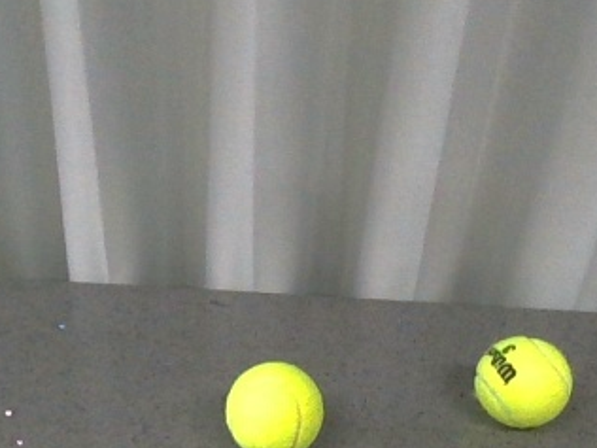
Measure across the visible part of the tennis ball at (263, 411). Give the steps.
True size ≈ 6.5 cm
Endpoints: (225, 411), (322, 411)
Apparent size = 322 - 225 = 97 px
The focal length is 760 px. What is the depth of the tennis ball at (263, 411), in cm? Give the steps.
Depth = focal length · true size / apparent size = 760 · 6.5 / 97 = 50.9 cm
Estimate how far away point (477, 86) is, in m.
0.63
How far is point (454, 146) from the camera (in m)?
0.65
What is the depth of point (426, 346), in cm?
67.6
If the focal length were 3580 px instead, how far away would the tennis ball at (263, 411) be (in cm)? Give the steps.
Depth = focal length · true size / apparent size = 3580 · 6.5 / 97 = 239.9 cm
